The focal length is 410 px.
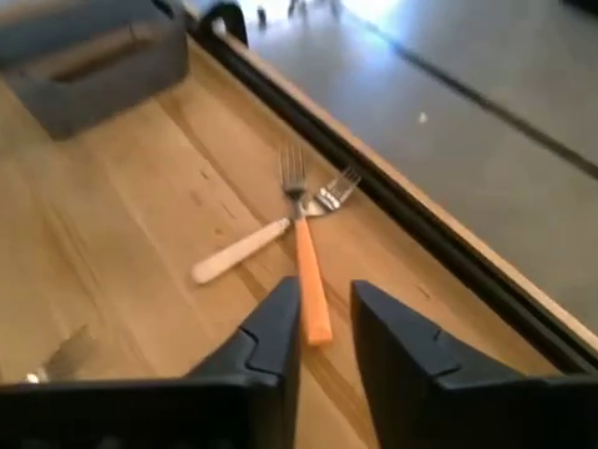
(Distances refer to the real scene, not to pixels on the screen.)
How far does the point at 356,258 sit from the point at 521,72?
78.66 inches

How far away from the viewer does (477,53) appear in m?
2.005

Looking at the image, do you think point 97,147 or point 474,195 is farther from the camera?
point 474,195

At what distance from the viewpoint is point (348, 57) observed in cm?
199.6

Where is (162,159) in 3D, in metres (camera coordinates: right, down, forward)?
(-0.140, -0.067, 0.413)

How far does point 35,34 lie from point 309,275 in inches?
18.81

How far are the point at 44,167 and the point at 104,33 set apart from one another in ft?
0.838

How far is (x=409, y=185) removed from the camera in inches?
14.42

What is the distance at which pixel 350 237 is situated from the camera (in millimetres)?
351

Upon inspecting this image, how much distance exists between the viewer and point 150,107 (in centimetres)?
46.1

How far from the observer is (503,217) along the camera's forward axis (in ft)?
4.640

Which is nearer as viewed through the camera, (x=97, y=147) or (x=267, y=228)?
(x=267, y=228)

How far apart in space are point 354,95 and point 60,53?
4.767 feet

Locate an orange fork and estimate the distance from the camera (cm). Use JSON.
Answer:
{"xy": [309, 281], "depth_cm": 31.5}

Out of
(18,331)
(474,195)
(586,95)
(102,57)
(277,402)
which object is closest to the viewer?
(277,402)

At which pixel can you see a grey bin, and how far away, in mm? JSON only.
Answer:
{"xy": [77, 56], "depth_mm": 526}

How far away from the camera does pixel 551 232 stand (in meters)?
1.379

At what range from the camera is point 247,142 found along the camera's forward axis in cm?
42.4

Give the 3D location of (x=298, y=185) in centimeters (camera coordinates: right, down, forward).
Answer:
(-0.1, -3.7, 38.6)

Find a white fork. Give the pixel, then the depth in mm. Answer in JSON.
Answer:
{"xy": [252, 250], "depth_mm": 343}
